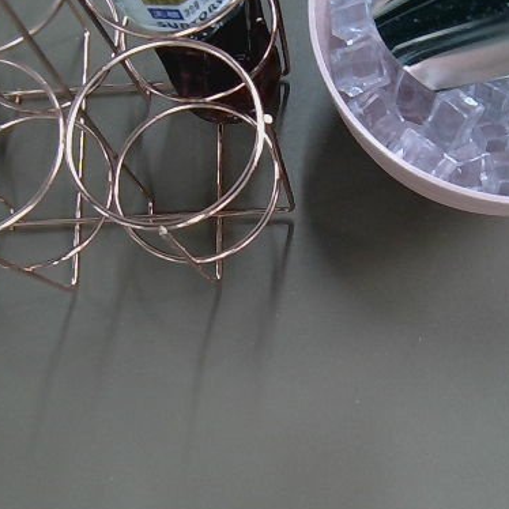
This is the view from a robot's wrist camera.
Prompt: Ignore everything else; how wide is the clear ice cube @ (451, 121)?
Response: About 0.022 meters.

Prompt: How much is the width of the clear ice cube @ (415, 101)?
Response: About 0.022 meters.

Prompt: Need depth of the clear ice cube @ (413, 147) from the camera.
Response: About 0.312 meters.

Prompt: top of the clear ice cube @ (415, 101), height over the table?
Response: About 0.065 meters.

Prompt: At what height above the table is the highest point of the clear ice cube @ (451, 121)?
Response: About 0.064 meters.

